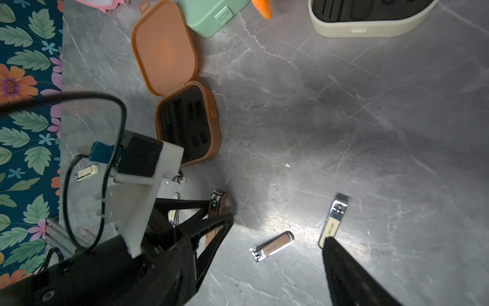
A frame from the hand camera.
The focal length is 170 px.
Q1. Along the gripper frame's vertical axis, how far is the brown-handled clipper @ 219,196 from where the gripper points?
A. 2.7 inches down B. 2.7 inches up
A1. A. 2.7 inches down

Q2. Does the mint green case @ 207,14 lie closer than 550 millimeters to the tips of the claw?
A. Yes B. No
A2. A. Yes

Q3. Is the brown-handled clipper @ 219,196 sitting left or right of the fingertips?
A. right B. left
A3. B. left

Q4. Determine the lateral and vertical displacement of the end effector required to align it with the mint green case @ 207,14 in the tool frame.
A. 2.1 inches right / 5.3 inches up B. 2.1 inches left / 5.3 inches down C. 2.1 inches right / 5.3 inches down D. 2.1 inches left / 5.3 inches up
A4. D. 2.1 inches left / 5.3 inches up

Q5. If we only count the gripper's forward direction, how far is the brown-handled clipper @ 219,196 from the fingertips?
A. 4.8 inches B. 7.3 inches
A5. A. 4.8 inches

